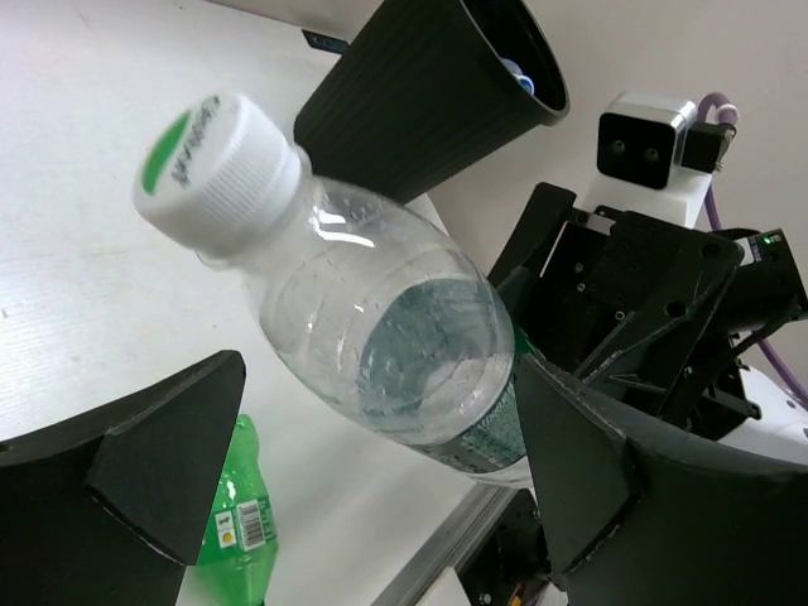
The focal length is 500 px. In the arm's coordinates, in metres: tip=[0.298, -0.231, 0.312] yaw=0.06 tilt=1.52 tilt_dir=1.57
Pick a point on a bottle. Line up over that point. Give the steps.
Bottle: pixel (374, 308)
Where the gripper would land: (73, 514)
Gap right in the image ≈ -0.010 m (as if seen from straight overhead; perspective puts the point's pixel right of the landing spot)
Gap up in the image ≈ 0.010 m
Image right, in the arm's axes = (cos(yaw), sin(yaw)) = (cos(0.06), sin(0.06)) = (0.998, 0.060)
Image up, in the arm's axes = (-sin(yaw), cos(yaw)) = (-0.060, 0.998)
Move = gap right × image right + gap up × image up = -0.010 × (0.998, 0.060) + 0.010 × (-0.060, 0.998) = (-0.011, 0.009) m
New position = tip + move = (0.298, -0.231) + (-0.011, 0.009) = (0.287, -0.222) m
Distance to move = √((-0.011)² + 0.009²) = 0.014 m
Lined up already (within 0.02 m)? 0.014 < 0.02, so yes
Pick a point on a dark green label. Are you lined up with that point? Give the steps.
Dark green label: pixel (240, 529)
Where the gripper would land: (73, 514)
Gap right in the image ≈ 0.091 m
Gap up in the image ≈ -0.004 m
Image right, in the arm's axes = (cos(yaw), sin(yaw)) = (cos(0.06), sin(0.06)) = (0.998, 0.060)
Image up, in the arm's axes = (-sin(yaw), cos(yaw)) = (-0.060, 0.998)
Move = gap right × image right + gap up × image up = 0.091 × (0.998, 0.060) + (-0.004) × (-0.060, 0.998) = (0.091, 0.001) m
New position = tip + move = (0.298, -0.231) + (0.091, 0.001) = (0.389, -0.230) m
Distance to move = √(0.091² + 0.001²) = 0.091 m
Lined up (within 0.02 m)? 0.091 ≥ 0.02, so no
